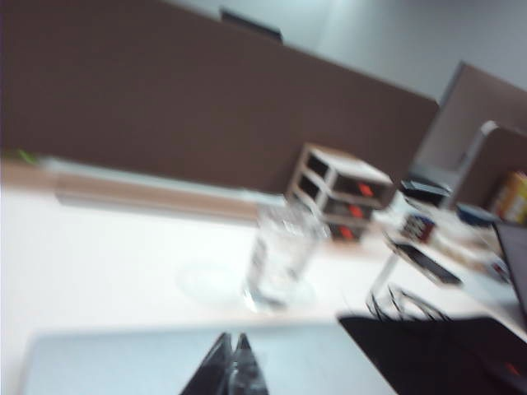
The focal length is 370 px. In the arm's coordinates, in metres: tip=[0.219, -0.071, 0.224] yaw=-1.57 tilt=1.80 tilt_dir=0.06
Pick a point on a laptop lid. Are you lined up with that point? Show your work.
Laptop lid: at (123, 365)
Where the gripper would land if it went straight down: below the picture
Offset right in the picture ~ -0.063 m
Offset up in the picture ~ 0.174 m
Picture right, in the arm's axes = (cos(yaw), sin(yaw)) = (cos(-1.57), sin(-1.57)) = (0.001, -1.000)
Picture up, in the arm's axes = (-sin(yaw), cos(yaw)) = (1.000, 0.001)
Move = offset right * picture right + offset up * picture up = -0.063 * (0.001, -1.000) + 0.174 * (1.000, 0.001) = (0.174, 0.063) m
Goal = tip + move = (0.219, -0.071) + (0.174, 0.063) = (0.393, -0.008) m
Distance to move = sqrt(0.174**2 + 0.063**2) = 0.185 m
Lined up (within 0.02 m)? 0.185 >= 0.02, so no
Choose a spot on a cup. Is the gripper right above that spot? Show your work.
Cup: at (281, 257)
Where the gripper would land if it went straight down: below the picture
Offset right in the picture ~ 0.054 m
Offset up in the picture ~ 0.319 m
Picture right, in the arm's axes = (cos(yaw), sin(yaw)) = (cos(-1.57), sin(-1.57)) = (0.001, -1.000)
Picture up, in the arm's axes = (-sin(yaw), cos(yaw)) = (1.000, 0.001)
Move = offset right * picture right + offset up * picture up = 0.054 * (0.001, -1.000) + 0.319 * (1.000, 0.001) = (0.319, -0.054) m
Goal = tip + move = (0.219, -0.071) + (0.319, -0.054) = (0.538, -0.125) m
Distance to move = sqrt(0.319**2 + (-0.054)**2) = 0.324 m
Lined up (within 0.02 m)? 0.324 >= 0.02, so no
